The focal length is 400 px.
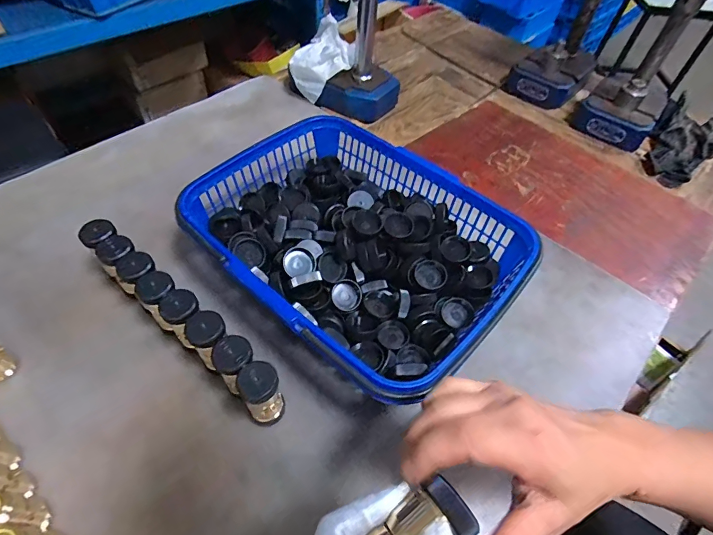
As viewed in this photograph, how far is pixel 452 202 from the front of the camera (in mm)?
485

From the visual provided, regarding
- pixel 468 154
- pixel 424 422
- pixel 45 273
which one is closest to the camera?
pixel 424 422

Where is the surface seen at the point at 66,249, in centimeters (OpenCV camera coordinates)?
(-36.7, -2.2, 50.5)

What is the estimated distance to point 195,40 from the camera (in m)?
1.513

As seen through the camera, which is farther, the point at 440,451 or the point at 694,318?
the point at 694,318

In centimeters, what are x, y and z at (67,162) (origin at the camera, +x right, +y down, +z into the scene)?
(-42.0, -15.2, 58.1)

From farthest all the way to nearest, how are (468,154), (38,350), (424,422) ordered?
(468,154)
(38,350)
(424,422)

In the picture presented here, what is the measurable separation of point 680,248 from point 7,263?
2.895 feet

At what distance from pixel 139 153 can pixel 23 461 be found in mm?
436

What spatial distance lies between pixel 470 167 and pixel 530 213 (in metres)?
0.124

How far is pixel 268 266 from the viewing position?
0.436 meters

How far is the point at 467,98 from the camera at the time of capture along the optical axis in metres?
0.792

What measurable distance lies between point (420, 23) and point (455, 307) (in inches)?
33.85

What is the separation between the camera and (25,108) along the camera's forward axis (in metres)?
1.258

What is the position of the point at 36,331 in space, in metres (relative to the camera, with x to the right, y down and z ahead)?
(-0.355, 0.071, 0.444)

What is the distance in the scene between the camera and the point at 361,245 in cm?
44.3

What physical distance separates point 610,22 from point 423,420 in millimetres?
2169

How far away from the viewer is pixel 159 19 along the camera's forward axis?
1.090 meters

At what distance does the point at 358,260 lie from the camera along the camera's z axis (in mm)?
444

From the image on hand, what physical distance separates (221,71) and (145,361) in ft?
4.997

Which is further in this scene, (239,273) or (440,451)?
(239,273)

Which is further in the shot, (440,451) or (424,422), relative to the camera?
(424,422)

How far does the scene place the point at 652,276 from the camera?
0.529m
